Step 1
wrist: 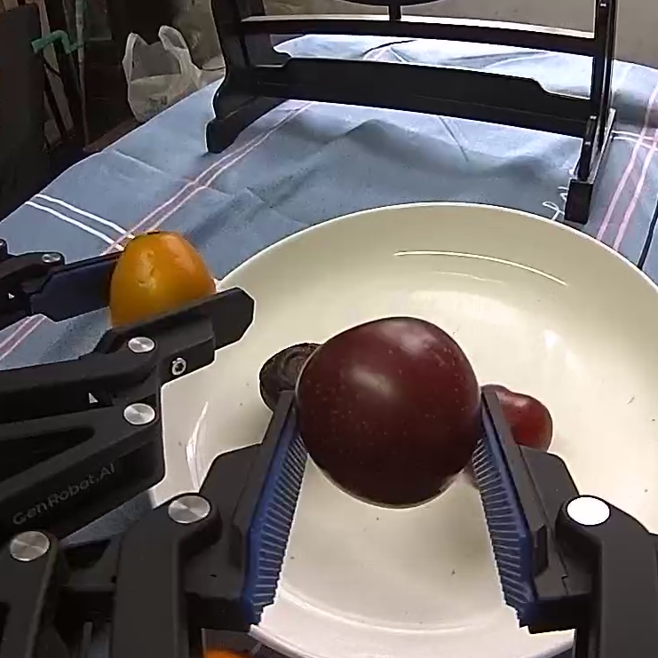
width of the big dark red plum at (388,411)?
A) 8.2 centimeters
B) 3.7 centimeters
B
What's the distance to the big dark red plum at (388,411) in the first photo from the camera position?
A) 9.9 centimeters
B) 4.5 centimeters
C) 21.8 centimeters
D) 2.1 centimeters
A
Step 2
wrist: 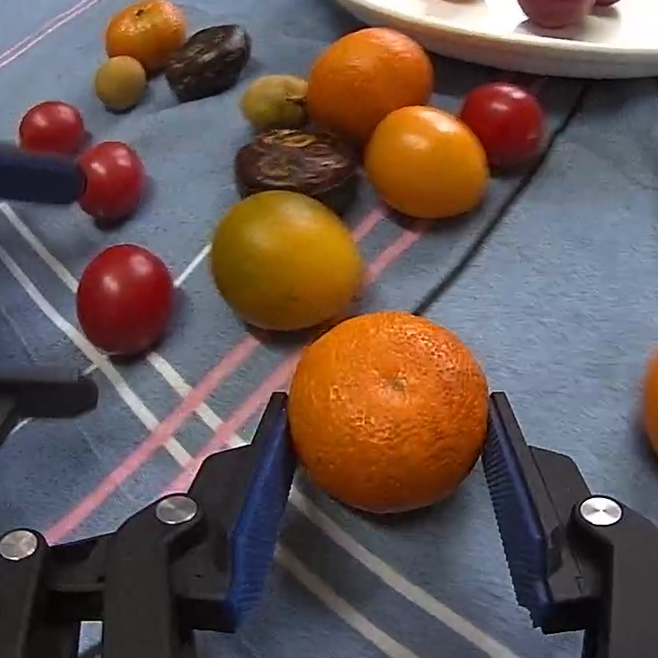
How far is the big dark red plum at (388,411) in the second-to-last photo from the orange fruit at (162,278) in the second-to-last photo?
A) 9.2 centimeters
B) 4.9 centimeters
A
